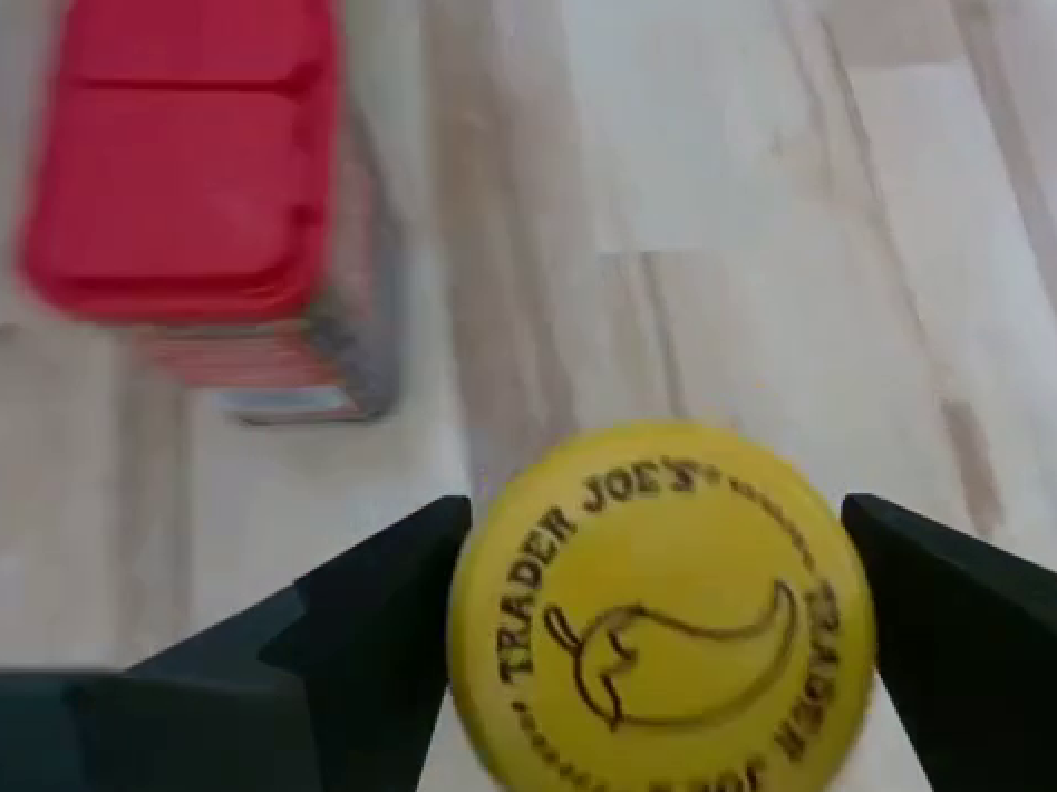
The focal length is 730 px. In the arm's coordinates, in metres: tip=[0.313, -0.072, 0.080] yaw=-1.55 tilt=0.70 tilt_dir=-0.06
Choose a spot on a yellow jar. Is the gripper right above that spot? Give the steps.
Yellow jar: at (663, 625)
Spot straight below the gripper: (667, 533)
Offset right in the image: about -0.005 m
Offset up in the image: about -0.015 m
Image right, in the arm's axes = (cos(yaw), sin(yaw)) = (cos(-1.55), sin(-1.55)) = (0.021, -1.000)
Image up, in the arm's axes = (-sin(yaw), cos(yaw)) = (1.000, 0.021)
Move = offset right * image right + offset up * image up = -0.005 * (0.021, -1.000) + (-0.015) * (1.000, 0.021) = (-0.015, 0.005) m
Target = tip + move = (0.313, -0.072) + (-0.015, 0.005) = (0.298, -0.067) m
Distance to move = sqrt((-0.015)^2 + 0.005^2) = 0.016 m
Lined up (within 0.02 m)? 0.016 < 0.02, so yes
